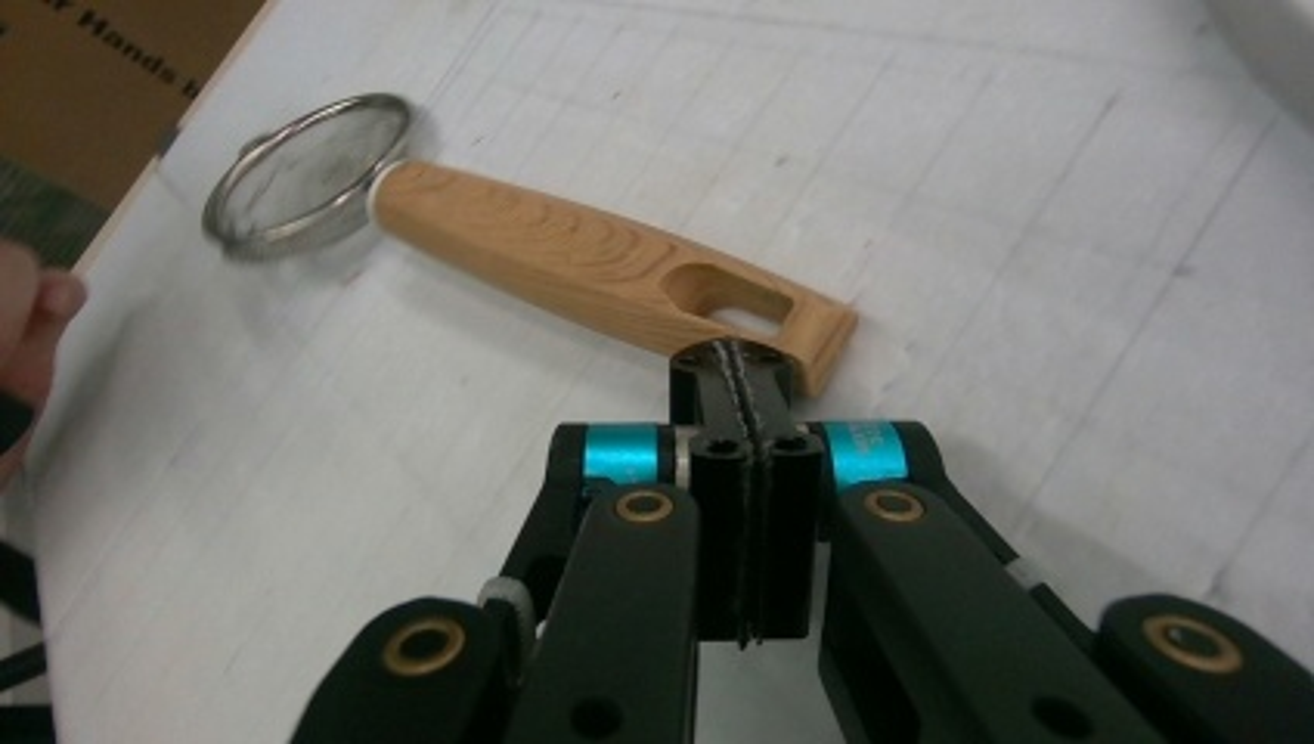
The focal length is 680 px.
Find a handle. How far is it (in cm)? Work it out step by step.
Location: (618, 274)
Endpoints: (589, 327), (627, 222)
Size in the image = sqrt((627 - 589)**2 + (327 - 222)**2) = 112 px
True size ~ 1.8 cm
Depth = focal length * true size / size in the image = 680 * 1.8 / 112 = 10.9 cm
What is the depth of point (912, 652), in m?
0.052
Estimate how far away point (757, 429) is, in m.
0.077
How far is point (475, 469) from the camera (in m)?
0.138
